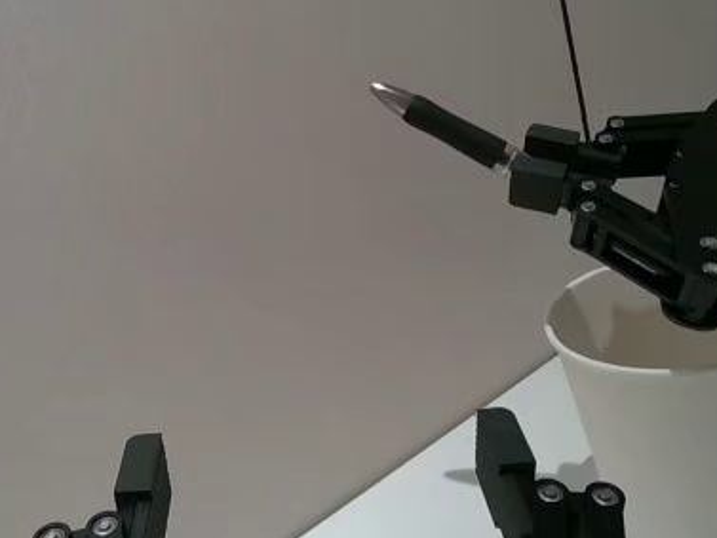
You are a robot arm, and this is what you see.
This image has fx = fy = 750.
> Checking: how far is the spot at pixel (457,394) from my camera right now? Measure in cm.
45.0 cm.
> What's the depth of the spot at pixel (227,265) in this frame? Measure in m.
0.348 m.
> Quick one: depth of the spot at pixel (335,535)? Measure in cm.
40.5 cm.
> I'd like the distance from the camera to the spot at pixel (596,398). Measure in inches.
11.2 in.
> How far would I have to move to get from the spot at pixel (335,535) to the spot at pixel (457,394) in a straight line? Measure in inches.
4.2 in.
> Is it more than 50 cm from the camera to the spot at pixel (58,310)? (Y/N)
N.
